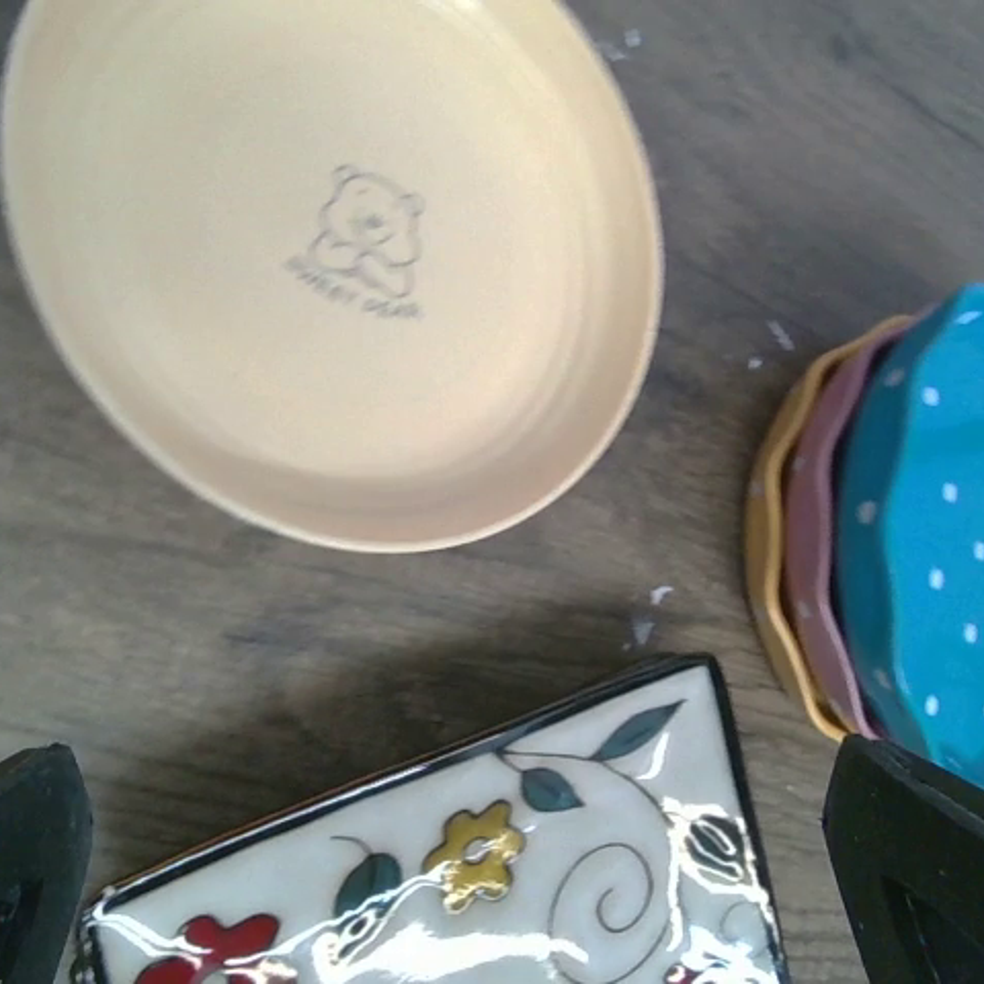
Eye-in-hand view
Which is the shorter reach from the fingertips, the bottom square plate at (x=575, y=845) or the dotted plate at (x=970, y=462)?
Answer: the bottom square plate
I need to center on the pink plate at (x=810, y=497). Shift left or right?
Answer: right
If we only count the gripper's forward direction, how far is the pink plate at (x=810, y=497) from the fingertips, in cm?
Answer: 18.6 centimeters
